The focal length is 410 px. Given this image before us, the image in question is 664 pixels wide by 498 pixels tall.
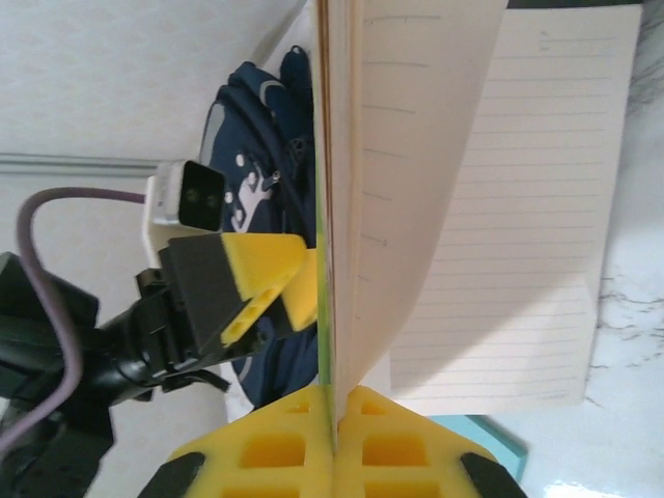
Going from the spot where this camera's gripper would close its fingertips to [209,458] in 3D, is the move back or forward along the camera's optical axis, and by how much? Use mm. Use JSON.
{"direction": "back", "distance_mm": 31}

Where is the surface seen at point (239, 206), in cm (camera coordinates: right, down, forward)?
(-11.4, -5.6, 50.3)

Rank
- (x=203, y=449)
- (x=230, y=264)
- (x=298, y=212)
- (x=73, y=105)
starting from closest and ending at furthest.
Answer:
(x=203, y=449), (x=230, y=264), (x=298, y=212), (x=73, y=105)

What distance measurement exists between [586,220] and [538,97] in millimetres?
71

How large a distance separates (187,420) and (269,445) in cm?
85.0

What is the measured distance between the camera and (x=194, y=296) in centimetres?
19.5

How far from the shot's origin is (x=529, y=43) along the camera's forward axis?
20.7 centimetres

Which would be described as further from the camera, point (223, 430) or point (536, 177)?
point (536, 177)

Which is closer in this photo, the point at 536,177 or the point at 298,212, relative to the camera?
the point at 536,177

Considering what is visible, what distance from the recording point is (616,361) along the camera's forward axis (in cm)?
22.1

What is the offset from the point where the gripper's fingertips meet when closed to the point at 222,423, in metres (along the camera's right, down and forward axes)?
(-0.228, 0.321, 0.752)

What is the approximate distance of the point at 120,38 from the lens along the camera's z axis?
0.488 metres

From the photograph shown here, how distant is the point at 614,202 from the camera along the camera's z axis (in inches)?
8.53

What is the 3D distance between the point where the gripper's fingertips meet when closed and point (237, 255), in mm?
111

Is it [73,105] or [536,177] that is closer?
[536,177]

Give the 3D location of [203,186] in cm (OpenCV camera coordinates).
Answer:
(-8.3, -4.3, 26.4)

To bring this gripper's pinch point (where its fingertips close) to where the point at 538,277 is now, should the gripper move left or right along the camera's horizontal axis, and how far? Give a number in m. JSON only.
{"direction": "right", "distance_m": 0.115}

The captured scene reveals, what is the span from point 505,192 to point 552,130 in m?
0.039

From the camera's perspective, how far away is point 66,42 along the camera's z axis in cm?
47.4

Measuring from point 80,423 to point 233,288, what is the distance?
147 mm

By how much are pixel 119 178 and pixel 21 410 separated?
2.260 feet

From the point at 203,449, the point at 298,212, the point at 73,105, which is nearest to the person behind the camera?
the point at 203,449

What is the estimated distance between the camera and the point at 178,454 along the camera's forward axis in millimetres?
63

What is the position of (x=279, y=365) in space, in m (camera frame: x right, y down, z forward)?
(-0.053, 0.115, 0.413)

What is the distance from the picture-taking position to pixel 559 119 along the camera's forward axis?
0.212 meters

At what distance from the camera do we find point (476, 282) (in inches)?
9.19

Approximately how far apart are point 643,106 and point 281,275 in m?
0.198
